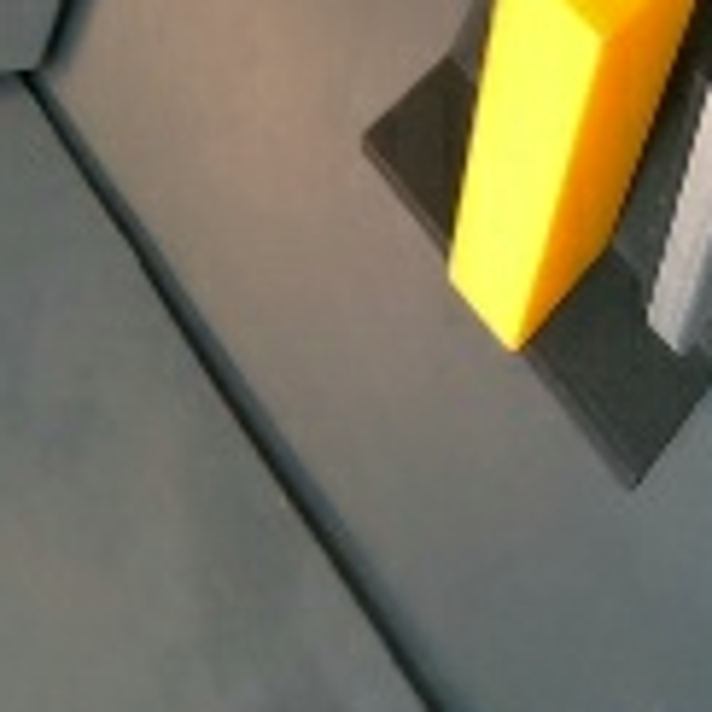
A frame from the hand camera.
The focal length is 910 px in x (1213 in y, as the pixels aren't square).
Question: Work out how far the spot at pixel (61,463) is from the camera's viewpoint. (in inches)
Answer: 15 in

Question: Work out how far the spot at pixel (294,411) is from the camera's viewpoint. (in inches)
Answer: 15 in

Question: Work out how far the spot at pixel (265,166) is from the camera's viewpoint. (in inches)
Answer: 14 in

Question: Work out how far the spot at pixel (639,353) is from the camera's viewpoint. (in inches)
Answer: 11 in

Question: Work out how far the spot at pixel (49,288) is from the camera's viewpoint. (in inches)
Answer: 16 in

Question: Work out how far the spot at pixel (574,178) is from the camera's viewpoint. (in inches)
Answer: 8 in

